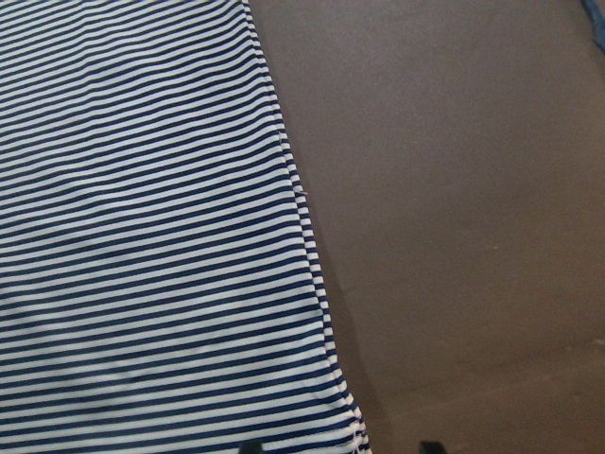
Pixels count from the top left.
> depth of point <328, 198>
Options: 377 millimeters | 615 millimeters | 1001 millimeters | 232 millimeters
232 millimeters
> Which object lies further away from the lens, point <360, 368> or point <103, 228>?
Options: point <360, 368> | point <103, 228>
point <103, 228>
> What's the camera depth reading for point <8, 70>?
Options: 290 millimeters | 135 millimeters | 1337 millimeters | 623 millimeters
290 millimeters
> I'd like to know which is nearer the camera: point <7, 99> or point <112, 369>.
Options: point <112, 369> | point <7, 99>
point <112, 369>
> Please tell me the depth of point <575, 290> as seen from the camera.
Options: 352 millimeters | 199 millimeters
199 millimeters
